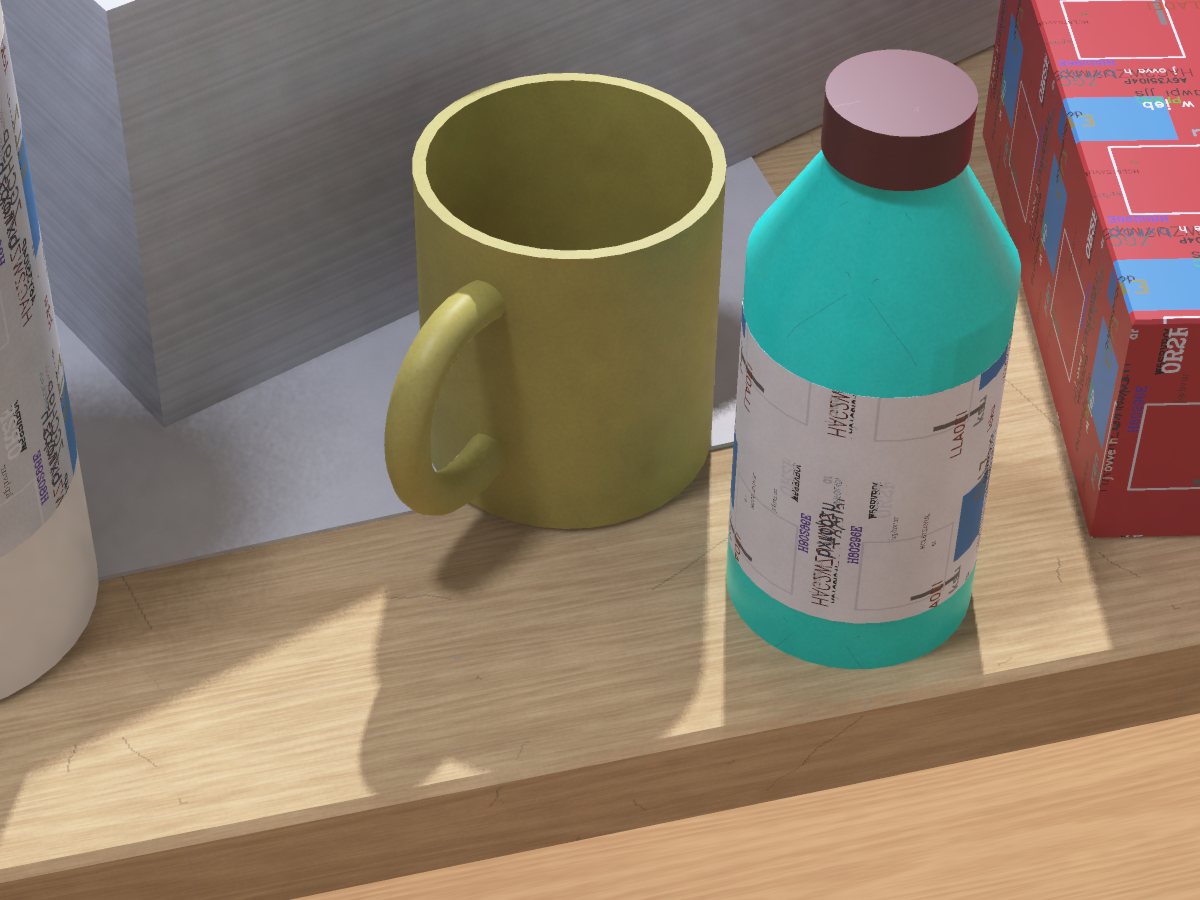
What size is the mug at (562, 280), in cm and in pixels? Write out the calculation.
True span: about 10.7 cm
Edge pixels: (538, 526), (584, 74)
Apparent span = sqrt((584 - 538)^2 + (526 - 74)^2) = 454 px
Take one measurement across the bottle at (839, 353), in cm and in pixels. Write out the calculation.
True span: about 5.6 cm
Edge pixels: (740, 339), (1004, 378)
Apparent span = sqrt((1004 - 740)^2 + (378 - 339)^2) = 267 px
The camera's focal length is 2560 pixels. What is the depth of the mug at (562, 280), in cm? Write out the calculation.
Distance from the camera = focal length * true span / apparent span = 2560 * 10.7 / 454 = 60.3 cm
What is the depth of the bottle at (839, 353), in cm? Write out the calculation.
Distance from the camera = focal length * true span / apparent span = 2560 * 5.6 / 267 = 53.7 cm
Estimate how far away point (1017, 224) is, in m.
0.679
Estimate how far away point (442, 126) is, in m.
0.585
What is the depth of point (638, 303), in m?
0.562
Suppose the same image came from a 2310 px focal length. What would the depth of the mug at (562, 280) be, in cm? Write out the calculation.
Distance from the camera = focal length * true span / apparent span = 2310 * 10.7 / 454 = 54.4 cm
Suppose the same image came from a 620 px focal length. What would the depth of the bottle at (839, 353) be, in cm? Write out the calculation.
Distance from the camera = focal length * true span / apparent span = 620 * 5.6 / 267 = 13.0 cm
